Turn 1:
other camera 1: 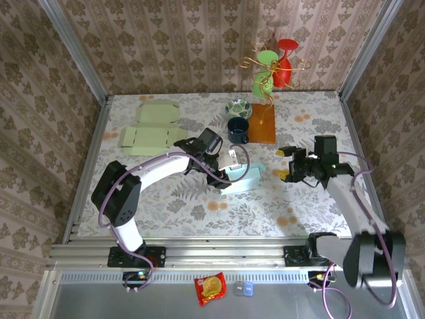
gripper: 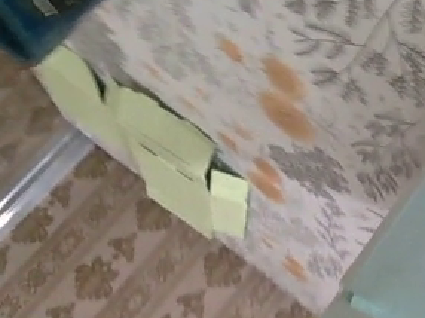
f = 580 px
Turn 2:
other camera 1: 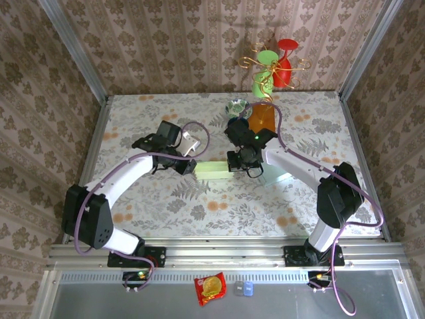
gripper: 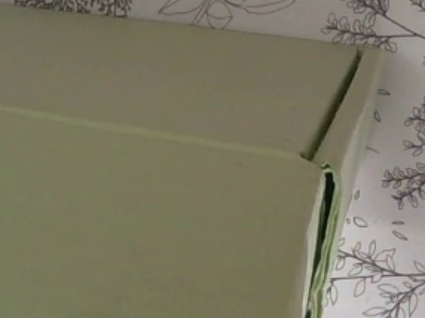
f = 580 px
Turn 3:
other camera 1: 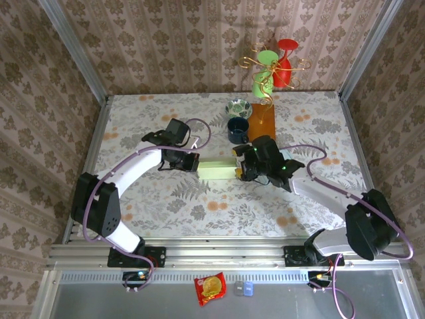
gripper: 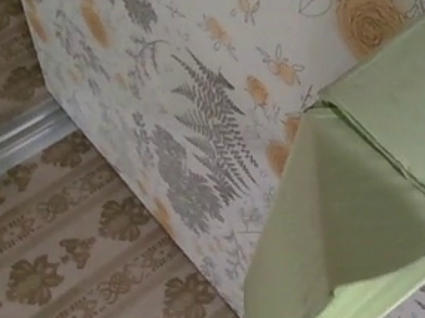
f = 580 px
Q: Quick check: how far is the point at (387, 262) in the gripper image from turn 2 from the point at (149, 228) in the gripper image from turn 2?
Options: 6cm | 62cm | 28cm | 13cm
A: 13cm
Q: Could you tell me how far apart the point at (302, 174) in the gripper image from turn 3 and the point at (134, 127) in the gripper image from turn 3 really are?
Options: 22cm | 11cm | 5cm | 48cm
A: 48cm
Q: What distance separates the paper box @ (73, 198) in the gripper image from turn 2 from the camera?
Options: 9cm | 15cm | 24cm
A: 9cm
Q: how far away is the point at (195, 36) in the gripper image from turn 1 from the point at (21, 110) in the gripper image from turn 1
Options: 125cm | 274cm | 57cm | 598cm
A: 57cm
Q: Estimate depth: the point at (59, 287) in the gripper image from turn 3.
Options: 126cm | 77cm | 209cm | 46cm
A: 77cm
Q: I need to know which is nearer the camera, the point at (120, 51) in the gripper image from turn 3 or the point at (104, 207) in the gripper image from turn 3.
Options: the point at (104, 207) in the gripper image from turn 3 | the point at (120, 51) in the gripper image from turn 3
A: the point at (120, 51) in the gripper image from turn 3
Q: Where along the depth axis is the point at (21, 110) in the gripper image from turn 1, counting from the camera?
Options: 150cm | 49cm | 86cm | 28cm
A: 86cm
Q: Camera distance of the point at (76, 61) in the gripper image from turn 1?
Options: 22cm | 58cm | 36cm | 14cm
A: 58cm
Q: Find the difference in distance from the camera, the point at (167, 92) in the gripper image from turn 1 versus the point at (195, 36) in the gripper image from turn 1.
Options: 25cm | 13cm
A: 13cm
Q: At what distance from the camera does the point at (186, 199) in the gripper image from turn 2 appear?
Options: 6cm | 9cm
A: 9cm
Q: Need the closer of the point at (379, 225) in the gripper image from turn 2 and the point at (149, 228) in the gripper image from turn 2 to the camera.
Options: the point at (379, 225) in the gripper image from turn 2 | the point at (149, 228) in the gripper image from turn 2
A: the point at (149, 228) in the gripper image from turn 2
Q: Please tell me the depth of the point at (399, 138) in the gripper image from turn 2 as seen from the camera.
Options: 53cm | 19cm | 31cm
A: 19cm
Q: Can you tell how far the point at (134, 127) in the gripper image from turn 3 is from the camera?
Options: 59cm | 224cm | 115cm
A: 59cm
